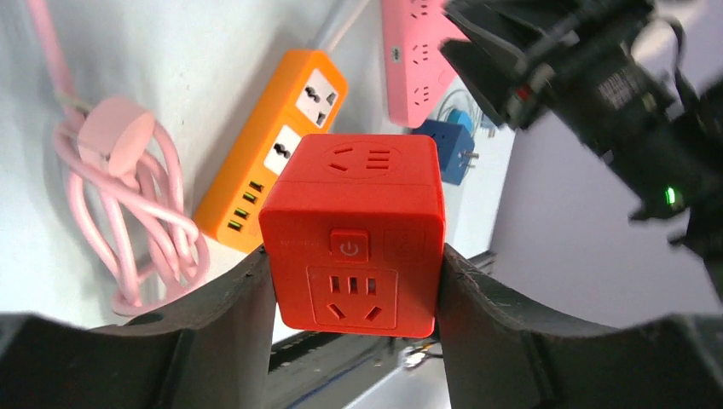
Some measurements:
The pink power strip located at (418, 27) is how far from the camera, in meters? From the viewpoint of this photo, the pink power strip located at (418, 27) is 0.354 m away.
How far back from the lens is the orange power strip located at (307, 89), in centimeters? The distance between the lens and the orange power strip located at (307, 89) is 27.2 cm.
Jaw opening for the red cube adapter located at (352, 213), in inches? The real-world width of the red cube adapter located at (352, 213) is close to 2.3 in.
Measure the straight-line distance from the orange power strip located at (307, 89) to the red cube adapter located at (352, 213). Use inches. The segment joining the orange power strip located at (307, 89) and the red cube adapter located at (352, 213) has a length of 7.4 in.
